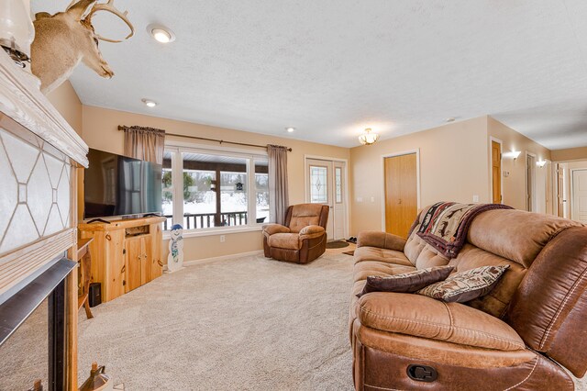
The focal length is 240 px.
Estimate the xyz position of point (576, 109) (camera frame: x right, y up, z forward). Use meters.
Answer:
(4.42, 1.34, 3.73)

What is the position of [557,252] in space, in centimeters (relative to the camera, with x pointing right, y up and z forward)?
(112, -24, 102)

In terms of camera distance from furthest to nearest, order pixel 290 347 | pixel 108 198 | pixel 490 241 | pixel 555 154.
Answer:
1. pixel 555 154
2. pixel 108 198
3. pixel 290 347
4. pixel 490 241

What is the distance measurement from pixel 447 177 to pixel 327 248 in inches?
107

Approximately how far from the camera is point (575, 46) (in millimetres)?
2141

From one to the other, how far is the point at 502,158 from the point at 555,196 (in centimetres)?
461

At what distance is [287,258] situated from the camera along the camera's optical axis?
405 cm

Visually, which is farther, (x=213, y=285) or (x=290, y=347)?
(x=213, y=285)

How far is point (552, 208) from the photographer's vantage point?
672cm

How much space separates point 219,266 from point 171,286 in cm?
96

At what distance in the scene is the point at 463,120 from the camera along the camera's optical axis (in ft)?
13.7

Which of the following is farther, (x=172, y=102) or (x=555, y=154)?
(x=555, y=154)

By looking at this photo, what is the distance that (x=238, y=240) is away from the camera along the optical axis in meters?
4.60

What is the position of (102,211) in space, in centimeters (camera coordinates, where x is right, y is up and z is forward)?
(-221, -19, 276)

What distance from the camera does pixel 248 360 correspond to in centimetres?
164

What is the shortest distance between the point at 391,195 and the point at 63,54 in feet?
18.4

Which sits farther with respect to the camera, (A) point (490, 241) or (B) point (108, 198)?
(B) point (108, 198)

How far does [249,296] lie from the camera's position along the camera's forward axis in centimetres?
273

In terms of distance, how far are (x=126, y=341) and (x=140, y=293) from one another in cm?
109

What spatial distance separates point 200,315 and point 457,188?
4470 mm

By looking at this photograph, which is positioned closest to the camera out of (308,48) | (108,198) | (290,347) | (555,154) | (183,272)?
(290,347)

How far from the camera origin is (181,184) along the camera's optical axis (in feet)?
13.4

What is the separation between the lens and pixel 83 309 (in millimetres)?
2410
